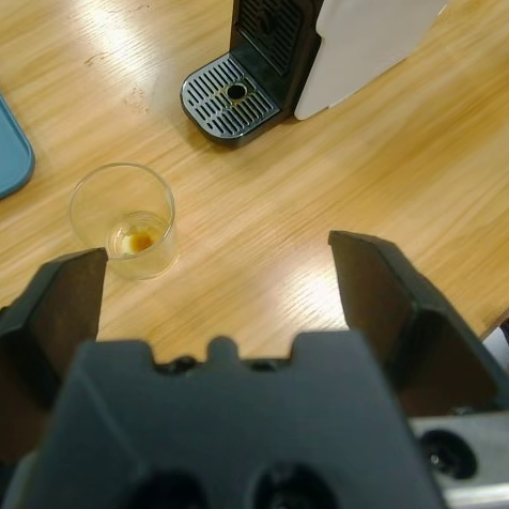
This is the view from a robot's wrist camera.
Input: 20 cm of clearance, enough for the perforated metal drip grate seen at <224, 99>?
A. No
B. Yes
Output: B.
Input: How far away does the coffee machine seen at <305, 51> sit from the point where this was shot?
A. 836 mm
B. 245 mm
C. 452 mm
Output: B.
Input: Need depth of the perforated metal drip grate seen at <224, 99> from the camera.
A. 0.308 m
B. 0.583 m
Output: A.
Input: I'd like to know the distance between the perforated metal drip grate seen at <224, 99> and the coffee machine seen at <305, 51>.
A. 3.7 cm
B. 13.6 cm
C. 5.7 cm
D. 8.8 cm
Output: D.
